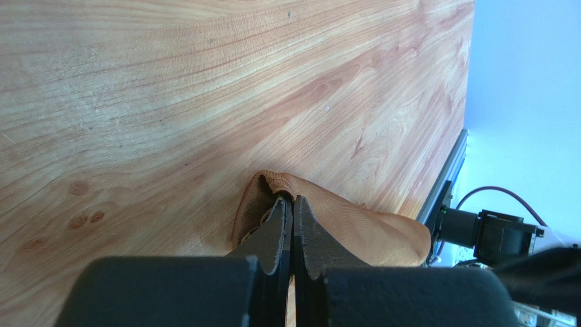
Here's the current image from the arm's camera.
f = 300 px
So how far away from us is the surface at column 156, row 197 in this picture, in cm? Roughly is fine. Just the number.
11

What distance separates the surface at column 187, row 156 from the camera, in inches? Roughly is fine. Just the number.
5

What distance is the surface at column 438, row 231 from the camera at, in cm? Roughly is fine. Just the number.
52

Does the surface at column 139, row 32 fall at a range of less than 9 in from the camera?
yes

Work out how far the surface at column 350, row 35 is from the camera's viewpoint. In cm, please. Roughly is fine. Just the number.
20

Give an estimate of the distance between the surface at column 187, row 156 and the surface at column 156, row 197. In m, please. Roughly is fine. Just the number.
0.02

